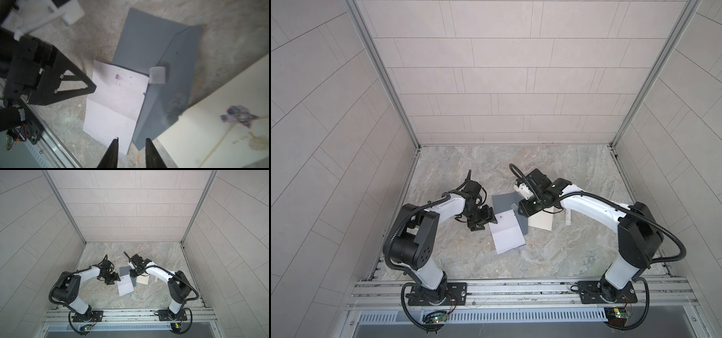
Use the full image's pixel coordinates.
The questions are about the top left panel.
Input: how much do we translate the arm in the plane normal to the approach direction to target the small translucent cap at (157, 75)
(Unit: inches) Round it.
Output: right: 2in / up: 1in
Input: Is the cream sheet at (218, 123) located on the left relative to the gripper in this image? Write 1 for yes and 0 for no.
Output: 0
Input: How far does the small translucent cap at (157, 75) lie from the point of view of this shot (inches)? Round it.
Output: 7in
